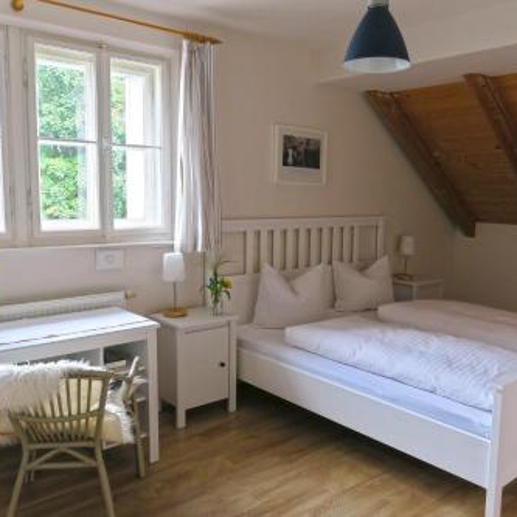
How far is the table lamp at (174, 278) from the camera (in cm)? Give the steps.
Endpoints: (173, 251), (175, 318)
Physical size ≈ 39.8 cm
Size in pixels = √((175 - 173)² + (318 - 251)²) = 67 px
Focal length ≈ 550 px
Depth = focal length × physical size / size in pixels = 550 × 39.8 / 67 = 326.7 cm
